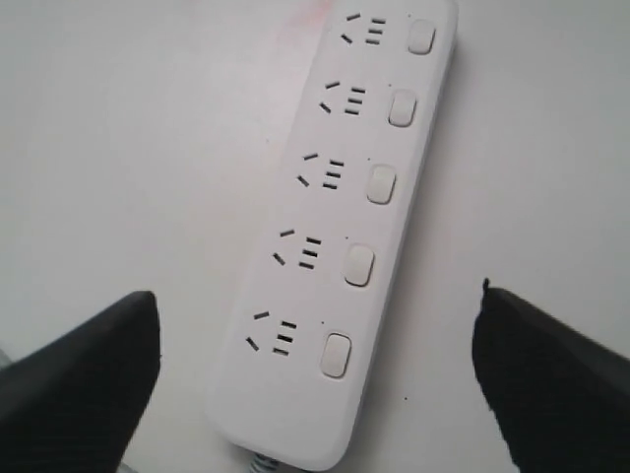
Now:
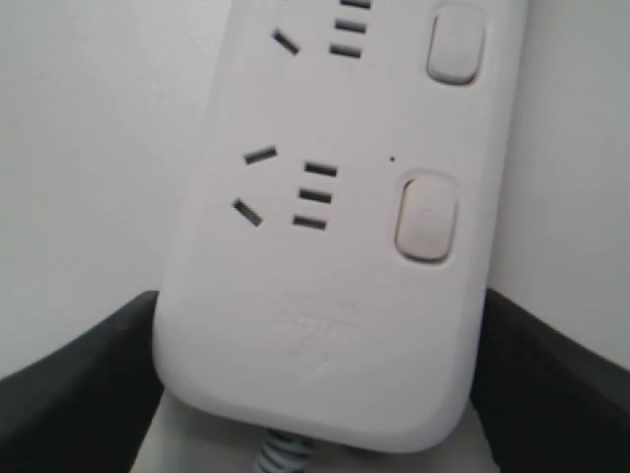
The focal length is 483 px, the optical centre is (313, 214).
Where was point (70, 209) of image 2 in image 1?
[196, 303]
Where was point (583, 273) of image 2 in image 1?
[468, 351]
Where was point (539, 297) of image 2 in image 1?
[442, 363]
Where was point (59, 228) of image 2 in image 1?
[191, 313]
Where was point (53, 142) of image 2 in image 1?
[189, 267]
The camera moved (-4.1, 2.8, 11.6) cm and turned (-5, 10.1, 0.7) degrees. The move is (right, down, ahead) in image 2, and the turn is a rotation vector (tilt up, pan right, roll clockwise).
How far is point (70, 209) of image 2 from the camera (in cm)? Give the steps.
Same point in image 1: (196, 303)
Lens distortion: small
Corrected for the turn = (196, 303) rotated by (5, -10.1, -0.7) degrees = (104, 266)
Shift in y = 266 − 209 = 57 px
Pixels from centre = 266 − 214 = 52 px
Depth = (focal length × move down − pixels from centre × move ahead) / shift = (483 × 2.8 − 52 × 11.6) / 57 = (1352.4 − 603.2) / 57 = 749.2 / 57 = 13.1 cm
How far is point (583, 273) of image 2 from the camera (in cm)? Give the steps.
Same point in image 1: (468, 351)
Lens distortion: small
Corrected for the turn = (468, 351) rotated by (5, -10.1, -0.7) degrees = (377, 301)
Shift in x = 377 − 583 = -206 px
Pixels from centre = 377 − 313 = 64 px
Depth = (focal length × move right − pixels from centre × move ahead) / shift = (483 × (-4.1) − 64 × 11.6) / (-206) = (-1980.3 − 742.4) / (-206) = -2722.7 / (-206) = 13.2 cm
